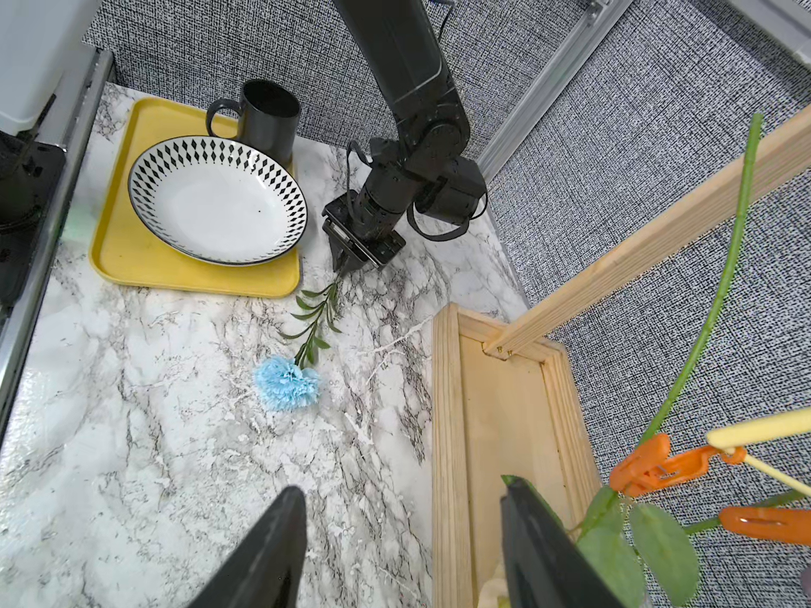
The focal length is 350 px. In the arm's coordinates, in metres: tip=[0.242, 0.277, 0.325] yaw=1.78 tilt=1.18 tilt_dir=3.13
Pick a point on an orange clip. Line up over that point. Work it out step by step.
Orange clip: at (645, 476)
Going straight down, the gripper lands at: (242, 572)
Error right in the picture: about 0.190 m
Error up in the picture: about 0.041 m
Picture right, in the arm's axes = (cos(yaw), sin(yaw)) = (cos(1.78), sin(1.78)) = (-0.208, 0.978)
Picture up, in the arm's axes = (-sin(yaw), cos(yaw)) = (-0.978, -0.208)
Move = error right * picture right + error up * picture up = 0.190 * (-0.208, 0.978) + 0.041 * (-0.978, -0.208) = (-0.080, 0.177) m
Target = tip + move = (0.242, 0.277) + (-0.080, 0.177) = (0.162, 0.454) m
Distance to move = sqrt((-0.080)^2 + 0.177^2) = 0.194 m
Lined up to begin with (within 0.02 m)? 0.194 >= 0.02, so no
